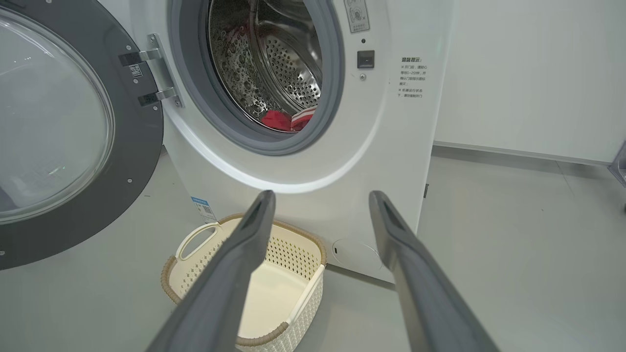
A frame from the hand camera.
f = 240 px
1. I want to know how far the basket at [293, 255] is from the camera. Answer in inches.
21.5 inches
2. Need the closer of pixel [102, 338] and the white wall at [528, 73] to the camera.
Pixel [102, 338]
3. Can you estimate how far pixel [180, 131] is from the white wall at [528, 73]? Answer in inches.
35.8 inches
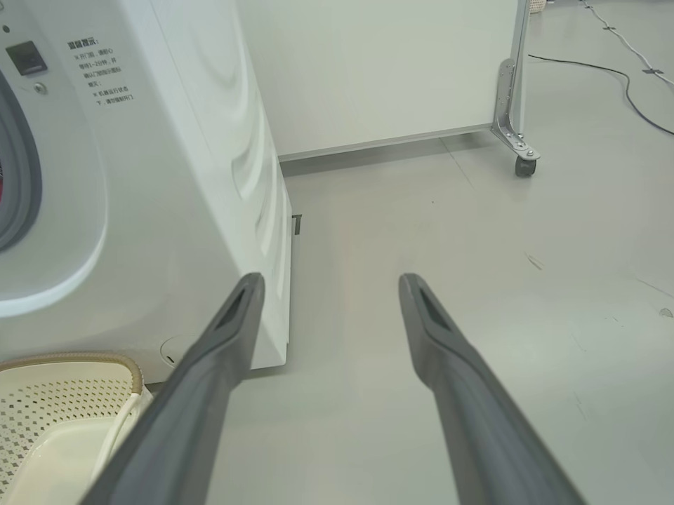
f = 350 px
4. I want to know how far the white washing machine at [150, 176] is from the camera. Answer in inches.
11.6 inches
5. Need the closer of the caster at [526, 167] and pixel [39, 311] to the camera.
Pixel [39, 311]
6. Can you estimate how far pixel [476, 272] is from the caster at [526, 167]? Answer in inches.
13.4 inches
